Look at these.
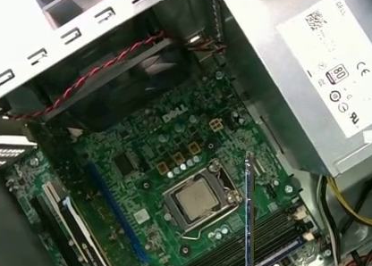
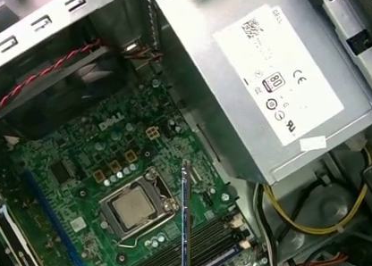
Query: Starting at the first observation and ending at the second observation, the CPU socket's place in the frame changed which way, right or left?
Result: left
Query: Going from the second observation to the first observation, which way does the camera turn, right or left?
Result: left
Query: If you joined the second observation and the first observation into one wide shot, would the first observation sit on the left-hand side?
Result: yes
